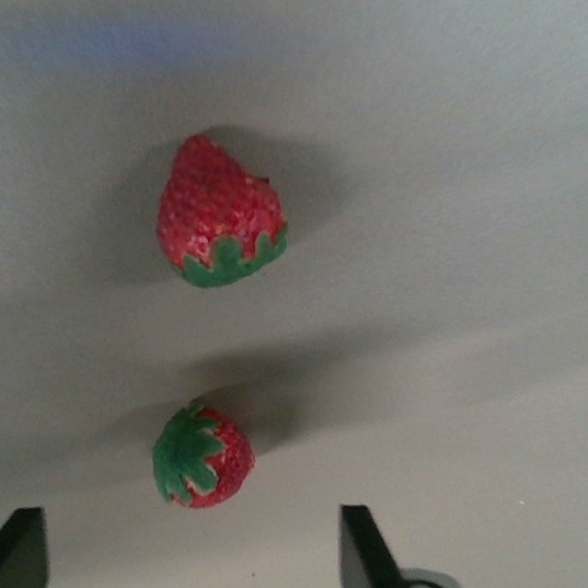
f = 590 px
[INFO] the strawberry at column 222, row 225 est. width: 1.3 inches
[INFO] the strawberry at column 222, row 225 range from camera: 5.2 inches
